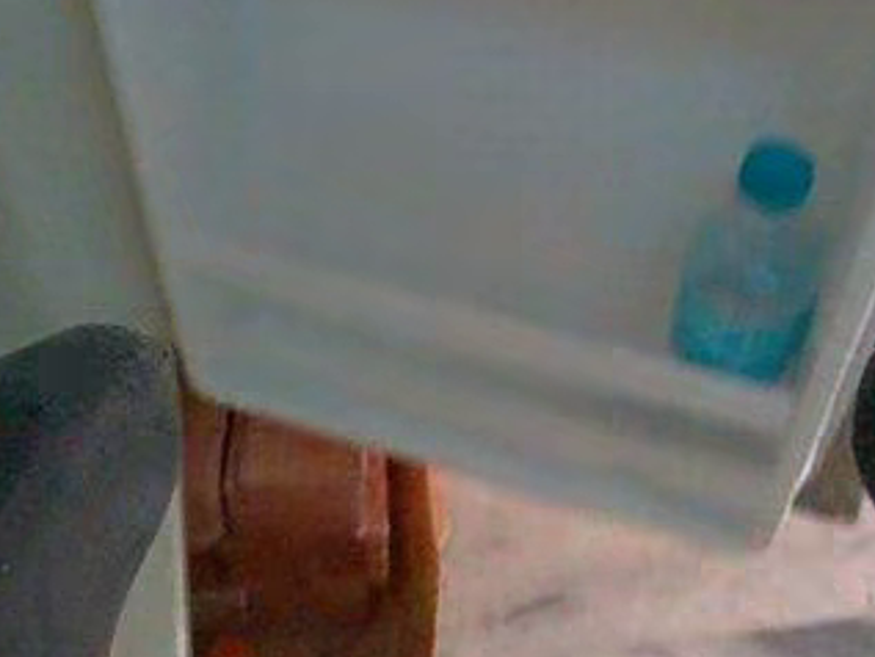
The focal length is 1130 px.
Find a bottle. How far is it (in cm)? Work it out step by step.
Location: (746, 302)
Opposite edges: (694, 239), (816, 274)
Size in pixels = √((816 - 694)² + (274 - 239)²) = 127 px
True size ≈ 5.2 cm
Depth = focal length · true size / size in pixels = 1130 · 5.2 / 127 = 46.3 cm
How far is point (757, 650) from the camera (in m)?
0.872
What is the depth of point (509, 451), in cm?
56.9
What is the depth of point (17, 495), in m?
0.071
